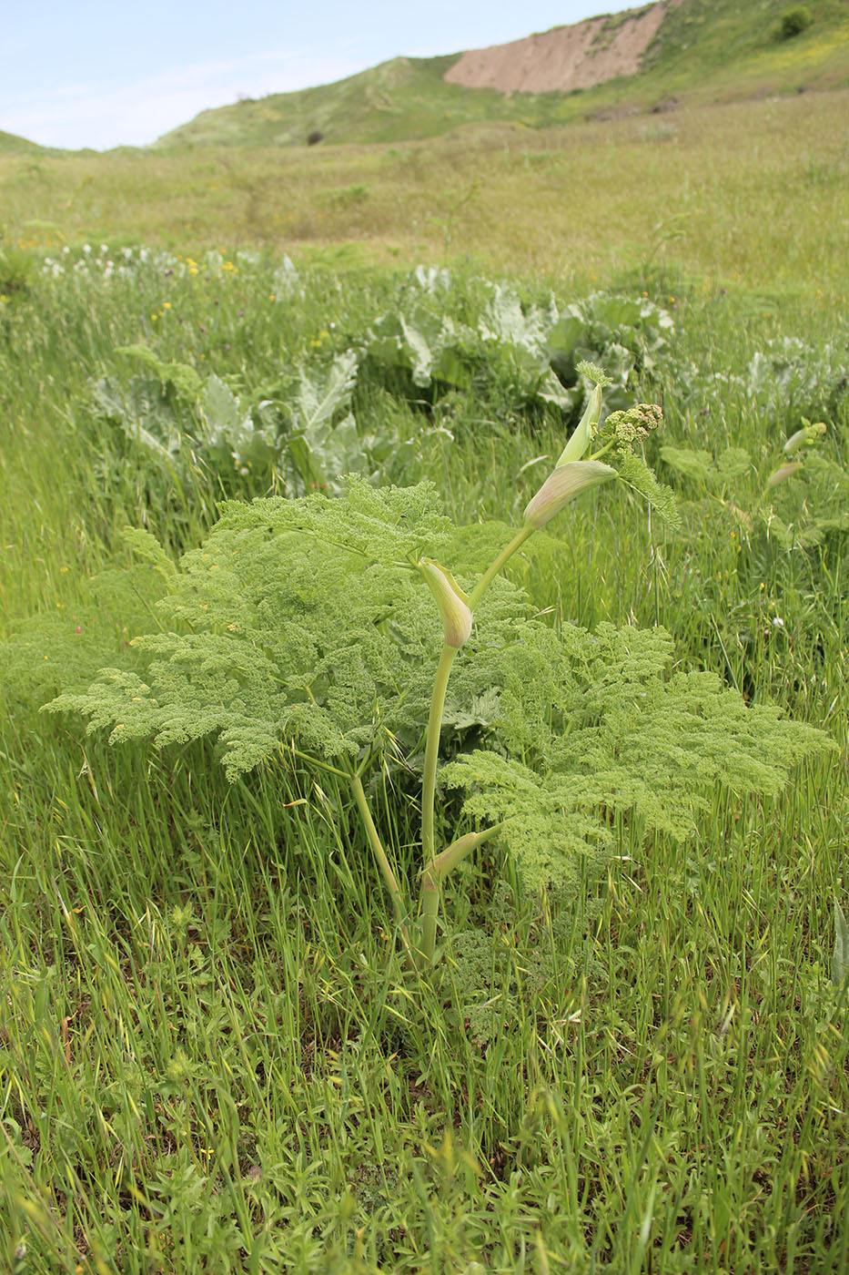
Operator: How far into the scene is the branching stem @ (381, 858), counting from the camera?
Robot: Looking through the camera, the branching stem @ (381, 858) is about 120.8 cm away.
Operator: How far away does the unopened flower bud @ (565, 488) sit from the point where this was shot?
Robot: The distance from the camera to the unopened flower bud @ (565, 488) is 97.2 cm.
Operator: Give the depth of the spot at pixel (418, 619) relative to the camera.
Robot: The camera is separated from the spot at pixel (418, 619) by 128.0 cm.
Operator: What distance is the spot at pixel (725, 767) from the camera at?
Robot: The estimated depth of the spot at pixel (725, 767) from the camera is 104.1 cm.
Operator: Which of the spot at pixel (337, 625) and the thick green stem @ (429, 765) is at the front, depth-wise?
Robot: Of the two, the spot at pixel (337, 625) and the thick green stem @ (429, 765), the one nearest the camera is the thick green stem @ (429, 765).
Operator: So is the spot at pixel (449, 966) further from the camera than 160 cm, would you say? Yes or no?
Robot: no
